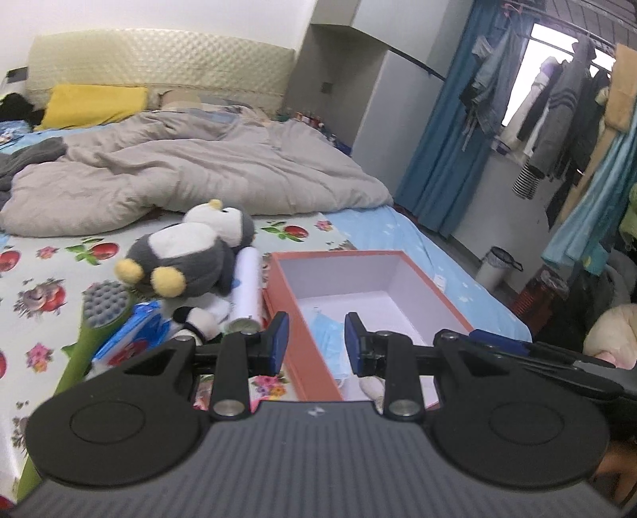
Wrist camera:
Could you work out the distance between the spot at [295, 59] and the spot at [203, 56]? Measure in m. 0.67
What distance is the spot at [286, 89] from the camera at? Measure in m. 1.95
Who is nearer to the camera, the spot at [203, 56] or the spot at [69, 244]? spot at [69, 244]
how much behind the spot at [370, 203] is the spot at [367, 93]
Measure in m. 0.79
Find the distance between the spot at [319, 218] and the camera. Measure in m. 0.92
Using depth, how far is the spot at [367, 93] from the spot at [370, 203]? Measure in m. 1.23
Tell me how far into the scene the spot at [295, 59] sits, measured from the camera. Measure in m. 1.83
